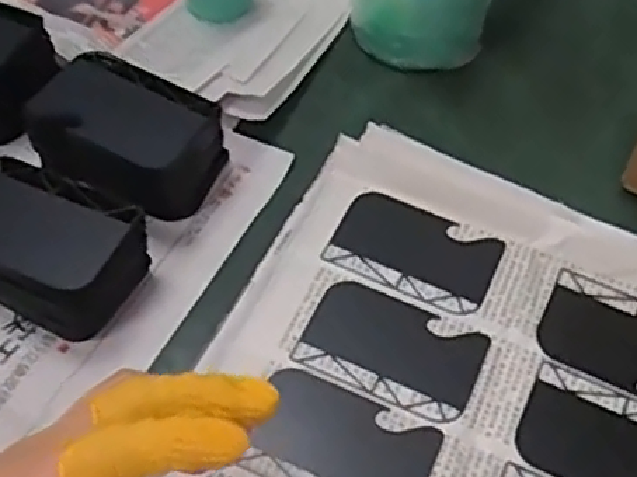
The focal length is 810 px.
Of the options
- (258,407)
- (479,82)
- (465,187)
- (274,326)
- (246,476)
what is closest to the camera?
(258,407)

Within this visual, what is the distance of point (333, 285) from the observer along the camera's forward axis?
1.323 ft

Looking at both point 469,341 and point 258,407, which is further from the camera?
point 469,341

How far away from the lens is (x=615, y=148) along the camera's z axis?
0.471 meters

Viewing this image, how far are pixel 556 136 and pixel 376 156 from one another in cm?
11.4

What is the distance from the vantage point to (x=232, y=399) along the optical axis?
0.261 meters

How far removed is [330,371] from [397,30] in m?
0.208

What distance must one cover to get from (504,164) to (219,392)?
265mm

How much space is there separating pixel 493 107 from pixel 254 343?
209mm

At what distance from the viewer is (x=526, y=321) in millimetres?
399

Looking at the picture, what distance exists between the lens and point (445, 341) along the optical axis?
15.37 inches

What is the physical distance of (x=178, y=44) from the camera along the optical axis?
19.37 inches

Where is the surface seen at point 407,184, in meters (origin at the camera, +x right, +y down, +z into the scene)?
(0.048, -0.029, 0.437)

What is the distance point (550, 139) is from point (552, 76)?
48mm

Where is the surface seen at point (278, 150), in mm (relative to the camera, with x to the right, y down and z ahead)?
(-22, -49, 450)

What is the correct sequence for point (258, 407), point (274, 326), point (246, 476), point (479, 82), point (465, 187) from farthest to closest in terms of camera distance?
point (479, 82) > point (465, 187) > point (274, 326) > point (246, 476) > point (258, 407)

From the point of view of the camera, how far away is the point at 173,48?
1.609 ft

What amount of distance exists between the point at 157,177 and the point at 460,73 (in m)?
0.210

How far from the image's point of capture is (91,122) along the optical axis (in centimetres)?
39.6

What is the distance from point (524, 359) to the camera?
38.7 cm

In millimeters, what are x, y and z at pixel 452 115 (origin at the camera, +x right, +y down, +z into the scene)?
(79, -72, 477)

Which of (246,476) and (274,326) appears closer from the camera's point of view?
(246,476)
